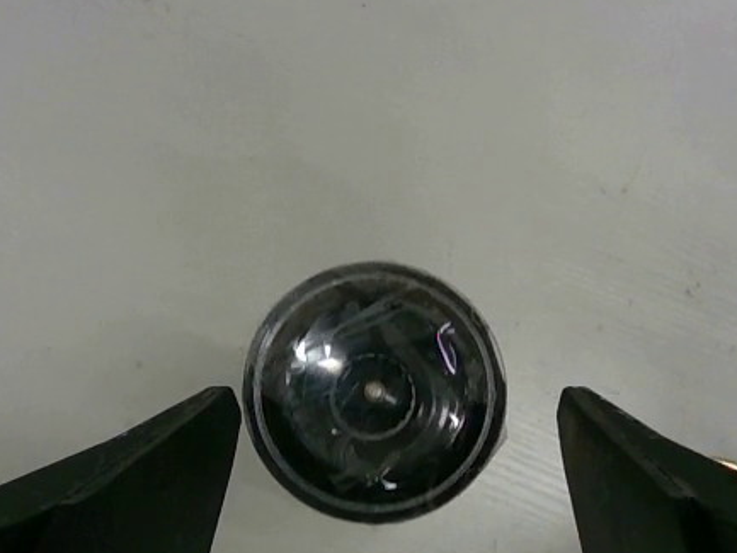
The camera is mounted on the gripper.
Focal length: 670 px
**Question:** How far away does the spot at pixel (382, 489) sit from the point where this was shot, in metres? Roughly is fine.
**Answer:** 0.15 m

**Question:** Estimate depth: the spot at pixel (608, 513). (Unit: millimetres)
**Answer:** 105 mm

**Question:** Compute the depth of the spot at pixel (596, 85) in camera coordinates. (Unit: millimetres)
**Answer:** 342 mm

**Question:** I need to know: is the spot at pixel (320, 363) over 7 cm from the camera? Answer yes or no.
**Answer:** yes

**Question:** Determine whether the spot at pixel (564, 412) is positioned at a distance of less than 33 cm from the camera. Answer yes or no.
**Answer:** yes

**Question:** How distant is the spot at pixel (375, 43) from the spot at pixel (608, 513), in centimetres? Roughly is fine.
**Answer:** 28 cm

